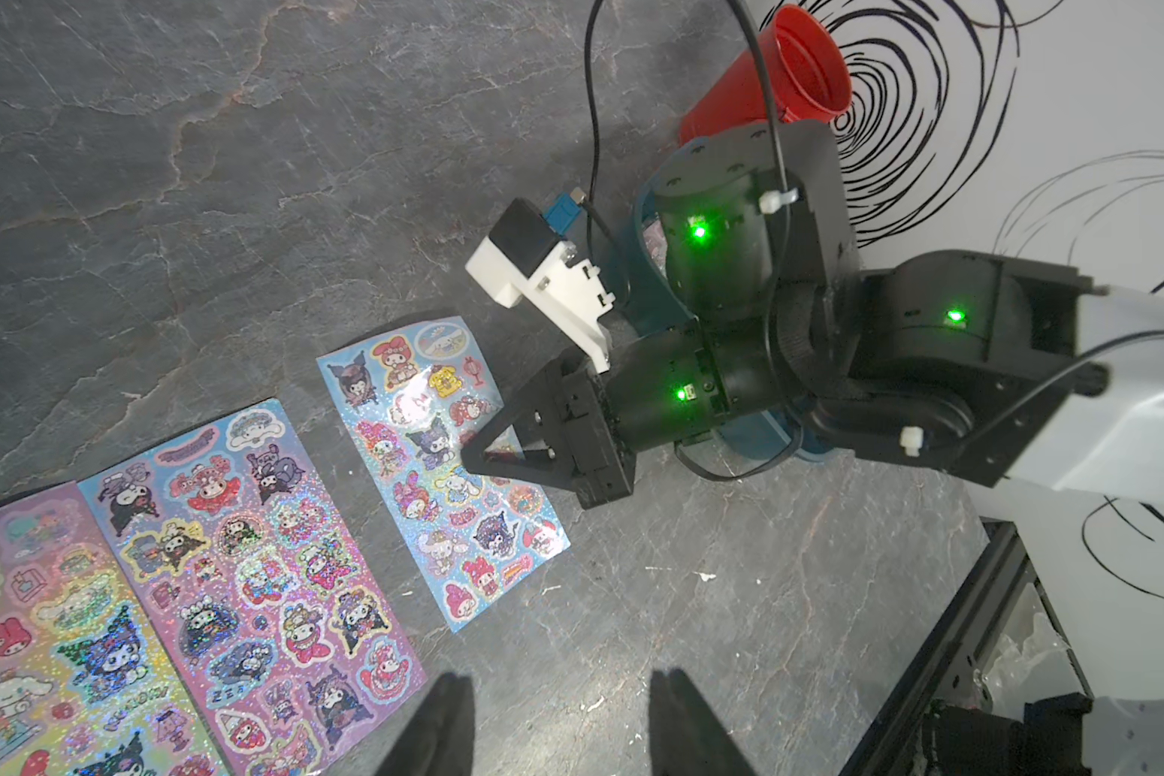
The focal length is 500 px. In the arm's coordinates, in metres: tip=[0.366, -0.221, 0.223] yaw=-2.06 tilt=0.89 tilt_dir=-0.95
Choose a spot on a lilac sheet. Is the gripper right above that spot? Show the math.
Lilac sheet: at (280, 575)
Going straight down, the gripper lands at: (371, 616)
Gap right in the picture: about -0.046 m
Gap up in the picture: about 0.021 m
Picture right, in the arm's axes = (cos(yaw), sin(yaw)) = (cos(-2.06), sin(-2.06)) = (-0.470, -0.883)
Picture up, in the arm's axes = (-sin(yaw), cos(yaw)) = (0.883, -0.470)
Move = gap right * picture right + gap up * picture up = -0.046 * (-0.470, -0.883) + 0.021 * (0.883, -0.470) = (0.040, 0.031) m
Goal = tip + move = (0.366, -0.221) + (0.040, 0.031) = (0.406, -0.190) m
Length of the move = sqrt(0.040^2 + 0.031^2) = 0.051 m
Lined up (within 0.02 m)? 0.051 >= 0.02, so no
